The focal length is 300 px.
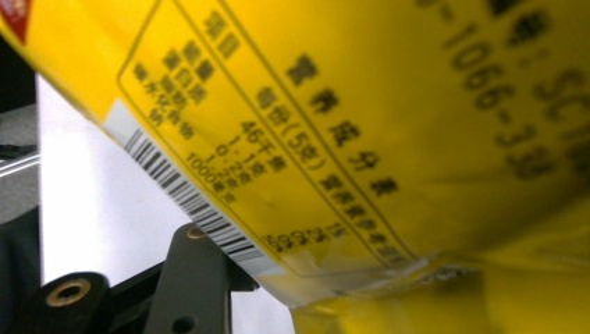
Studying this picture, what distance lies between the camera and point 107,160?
17.3cm

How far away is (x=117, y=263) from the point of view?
137mm

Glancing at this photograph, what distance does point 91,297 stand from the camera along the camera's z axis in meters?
0.063

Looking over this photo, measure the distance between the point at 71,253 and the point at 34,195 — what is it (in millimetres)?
1108

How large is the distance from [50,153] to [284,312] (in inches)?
6.55

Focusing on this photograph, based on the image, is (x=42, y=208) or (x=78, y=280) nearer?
(x=78, y=280)

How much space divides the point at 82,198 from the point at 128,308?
114mm

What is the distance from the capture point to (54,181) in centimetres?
16.7

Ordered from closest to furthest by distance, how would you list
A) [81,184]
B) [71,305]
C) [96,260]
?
[71,305], [96,260], [81,184]

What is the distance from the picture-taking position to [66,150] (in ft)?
0.587

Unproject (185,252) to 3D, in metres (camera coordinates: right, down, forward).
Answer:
(-0.028, 0.022, 0.077)

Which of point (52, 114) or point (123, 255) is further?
point (52, 114)

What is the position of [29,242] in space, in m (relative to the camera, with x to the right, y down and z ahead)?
(-0.143, 0.041, 0.162)

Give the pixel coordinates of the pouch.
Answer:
(390, 139)

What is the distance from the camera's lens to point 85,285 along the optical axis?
2.60 inches

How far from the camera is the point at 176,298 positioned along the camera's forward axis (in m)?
0.062

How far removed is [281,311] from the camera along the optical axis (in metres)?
0.122

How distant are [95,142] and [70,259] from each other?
0.073m
